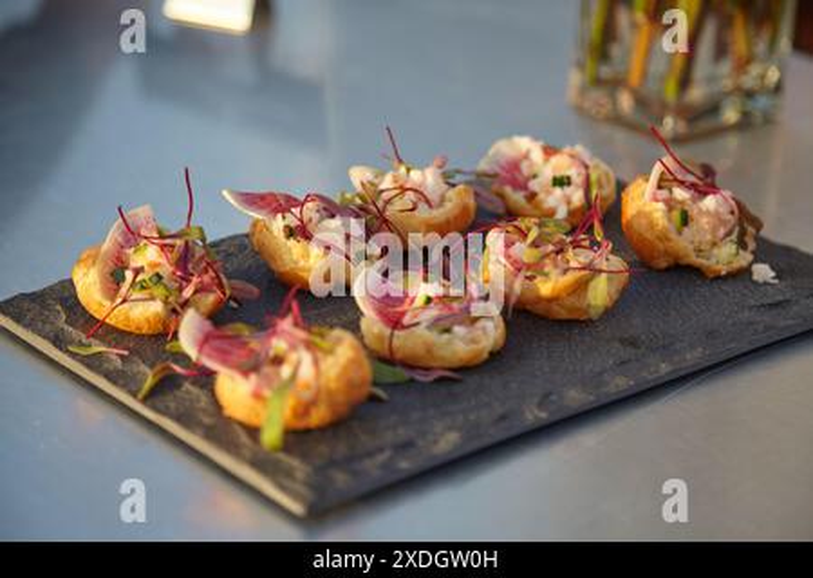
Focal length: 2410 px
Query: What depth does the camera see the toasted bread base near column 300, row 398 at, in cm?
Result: Roughly 80.3 cm.
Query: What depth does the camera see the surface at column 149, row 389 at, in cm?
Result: Roughly 83.8 cm.
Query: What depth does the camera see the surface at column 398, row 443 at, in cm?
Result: Roughly 80.6 cm.
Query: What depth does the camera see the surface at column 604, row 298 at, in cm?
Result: Roughly 89.4 cm.
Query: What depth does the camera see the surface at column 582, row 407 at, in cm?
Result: Roughly 83.9 cm.
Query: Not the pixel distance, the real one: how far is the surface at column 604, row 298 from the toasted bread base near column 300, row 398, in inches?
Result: Best guess: 5.7 in.
